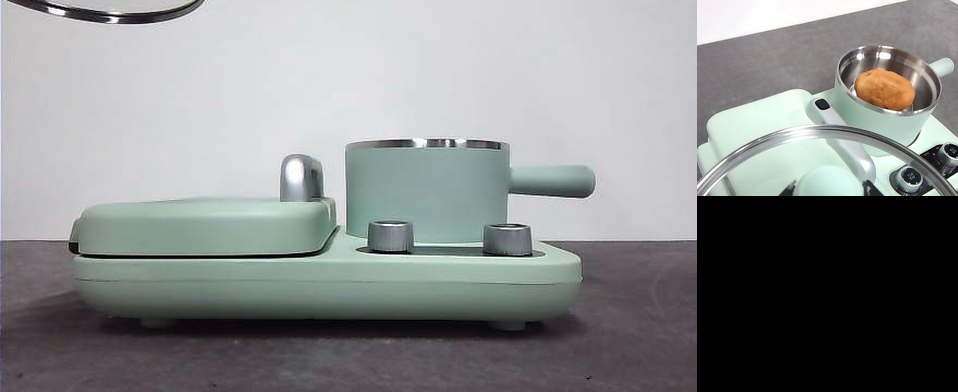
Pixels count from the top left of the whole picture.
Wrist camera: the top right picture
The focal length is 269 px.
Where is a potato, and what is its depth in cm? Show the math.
Pixel: (884, 88)
Edges: (856, 79), (914, 98)
Apparent size = √((914 - 856)² + (98 - 79)²) = 61 px
Real size ≈ 8.9 cm
Depth = focal length · real size / apparent size = 269 · 8.9 / 61 = 39.2 cm
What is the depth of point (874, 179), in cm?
32.2
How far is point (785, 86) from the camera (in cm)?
57.0
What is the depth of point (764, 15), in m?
0.68
